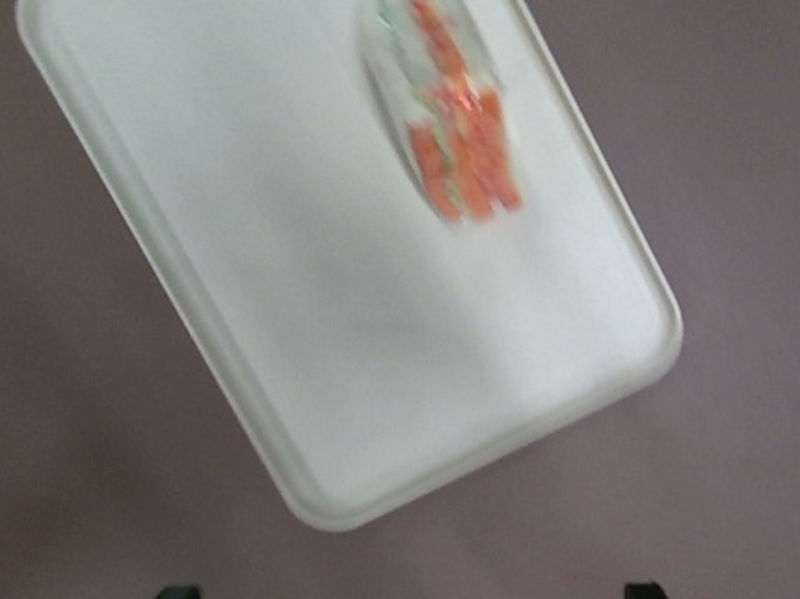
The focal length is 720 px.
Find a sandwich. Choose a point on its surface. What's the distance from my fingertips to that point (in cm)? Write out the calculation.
Where the fingertips would meet: pixel (420, 591), depth ≈ 15.5 cm
Sandwich: pixel (443, 103), depth ≈ 41.1 cm
Ahead = object depth − fingertip depth = 41.1 − 15.5 = 25.6 cm
Right of the fingertips ≈ -0.3 cm
Down from the fingertips ≈ -19.2 cm
Distance = √(ahead² + right² + down²) = √(25.6² + (-0.3)² + (-19.2)²) = 32.0 cm
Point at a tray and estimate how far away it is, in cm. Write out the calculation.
Position in the image: (274, 253)
Edge pixels: (151, 265), (556, 60)
Apparent size = √((556 − 151)² + (265 − 60)²) = 454 px
True size ≈ 27.3 cm
Depth = focal length × true size ÷ apparent size = 720 × 27.3 ÷ 454 = 43.3 cm
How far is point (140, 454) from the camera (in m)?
0.461
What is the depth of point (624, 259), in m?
0.423
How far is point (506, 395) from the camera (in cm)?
43.9
